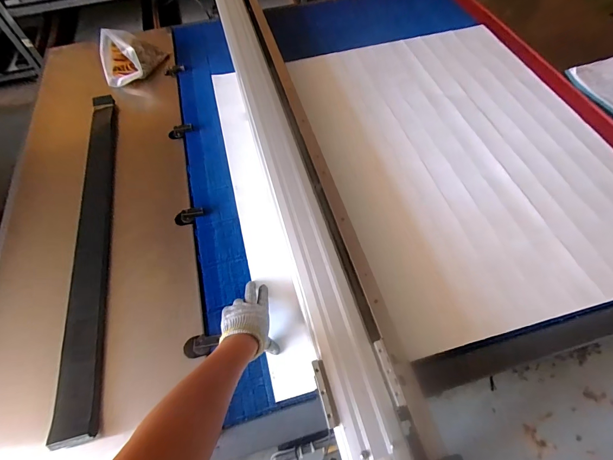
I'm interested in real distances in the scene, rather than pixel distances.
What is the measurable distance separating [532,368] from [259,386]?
1.106 m

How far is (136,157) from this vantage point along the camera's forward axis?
92.7cm

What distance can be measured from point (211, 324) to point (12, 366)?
0.433 m

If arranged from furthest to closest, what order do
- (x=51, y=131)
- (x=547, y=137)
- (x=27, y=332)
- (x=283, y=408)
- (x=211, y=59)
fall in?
(x=51, y=131) → (x=211, y=59) → (x=547, y=137) → (x=27, y=332) → (x=283, y=408)

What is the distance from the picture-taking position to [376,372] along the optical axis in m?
0.477

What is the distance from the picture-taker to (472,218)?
2.329ft

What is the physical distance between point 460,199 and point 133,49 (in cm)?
105.7

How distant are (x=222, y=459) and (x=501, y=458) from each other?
1011mm

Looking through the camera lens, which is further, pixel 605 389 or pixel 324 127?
pixel 605 389

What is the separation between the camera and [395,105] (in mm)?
899

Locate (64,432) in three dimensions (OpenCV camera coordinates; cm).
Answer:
(-40.1, 33.4, 53.5)

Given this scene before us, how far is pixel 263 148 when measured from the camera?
2.409 ft

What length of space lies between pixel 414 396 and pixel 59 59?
1593 mm

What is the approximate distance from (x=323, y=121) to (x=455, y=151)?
35.7 cm

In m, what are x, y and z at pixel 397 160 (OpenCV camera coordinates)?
(0.222, -0.169, 0.791)

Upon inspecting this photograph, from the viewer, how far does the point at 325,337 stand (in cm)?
50.7

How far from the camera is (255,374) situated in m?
0.588

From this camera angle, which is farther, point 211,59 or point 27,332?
point 211,59

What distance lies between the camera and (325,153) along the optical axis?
84.1 centimetres

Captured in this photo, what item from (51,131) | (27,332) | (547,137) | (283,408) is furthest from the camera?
(51,131)

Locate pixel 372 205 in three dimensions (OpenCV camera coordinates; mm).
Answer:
(148, -54, 722)

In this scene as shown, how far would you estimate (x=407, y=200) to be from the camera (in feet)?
2.410

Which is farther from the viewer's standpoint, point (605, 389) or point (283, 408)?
point (605, 389)
